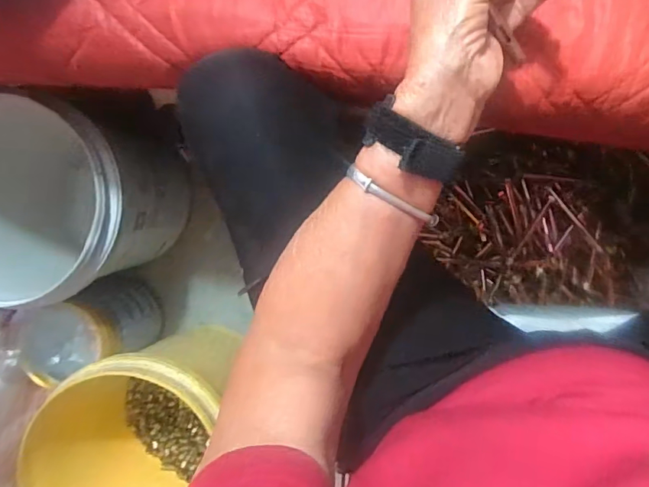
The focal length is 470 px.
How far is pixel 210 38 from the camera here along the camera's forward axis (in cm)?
37.8

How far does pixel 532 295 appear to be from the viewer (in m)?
0.657

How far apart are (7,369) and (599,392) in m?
0.821

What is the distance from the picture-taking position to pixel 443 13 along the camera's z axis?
0.863 feet

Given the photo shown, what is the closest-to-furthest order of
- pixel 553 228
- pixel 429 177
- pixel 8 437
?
pixel 429 177
pixel 553 228
pixel 8 437

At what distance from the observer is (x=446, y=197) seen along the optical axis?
2.113ft

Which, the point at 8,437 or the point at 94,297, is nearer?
the point at 94,297

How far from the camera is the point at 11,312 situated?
73.2 centimetres

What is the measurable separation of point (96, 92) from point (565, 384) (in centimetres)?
57.2

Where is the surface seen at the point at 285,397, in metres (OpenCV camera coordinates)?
(-0.021, 0.090, 0.292)

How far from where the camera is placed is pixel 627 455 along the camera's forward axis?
0.281 metres

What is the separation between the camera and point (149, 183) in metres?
0.704

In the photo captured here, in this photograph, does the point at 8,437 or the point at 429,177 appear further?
the point at 8,437

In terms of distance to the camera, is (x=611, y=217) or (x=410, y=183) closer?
(x=410, y=183)

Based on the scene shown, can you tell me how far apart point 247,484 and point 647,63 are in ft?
1.252

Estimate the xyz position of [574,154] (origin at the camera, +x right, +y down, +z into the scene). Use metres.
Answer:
(0.354, -0.125, 0.625)

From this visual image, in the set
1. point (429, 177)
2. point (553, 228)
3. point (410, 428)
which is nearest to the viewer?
point (429, 177)

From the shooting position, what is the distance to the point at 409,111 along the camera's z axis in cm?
27.7

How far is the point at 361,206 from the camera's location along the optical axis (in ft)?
0.973

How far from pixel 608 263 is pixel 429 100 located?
541 mm

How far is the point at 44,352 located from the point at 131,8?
621 millimetres

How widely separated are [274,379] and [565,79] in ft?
0.981

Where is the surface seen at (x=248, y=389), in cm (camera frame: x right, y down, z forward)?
(-4.5, 8.9, 30.9)
